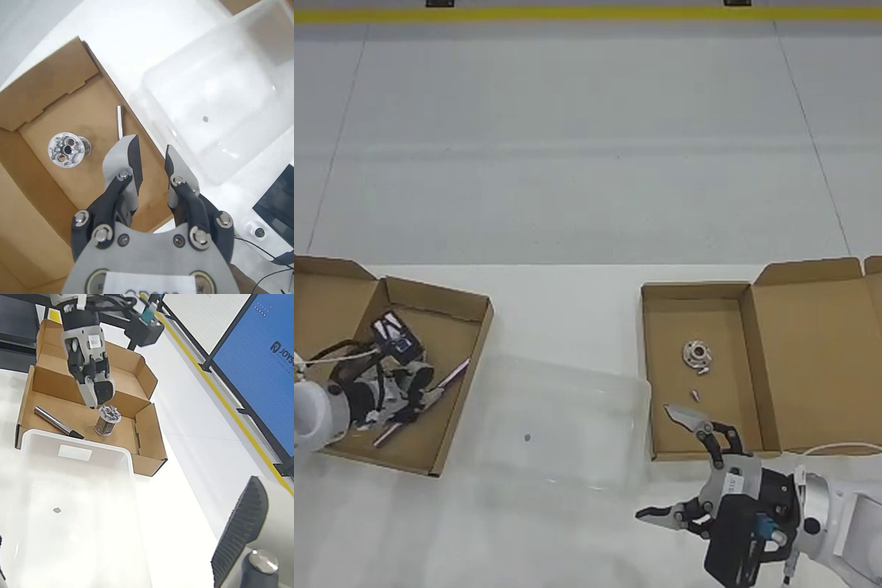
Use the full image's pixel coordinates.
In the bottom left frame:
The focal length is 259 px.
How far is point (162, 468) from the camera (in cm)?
62.4
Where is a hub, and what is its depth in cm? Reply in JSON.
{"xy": [107, 418], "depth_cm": 56.7}
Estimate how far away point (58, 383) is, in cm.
59.6
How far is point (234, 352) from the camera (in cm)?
225.8
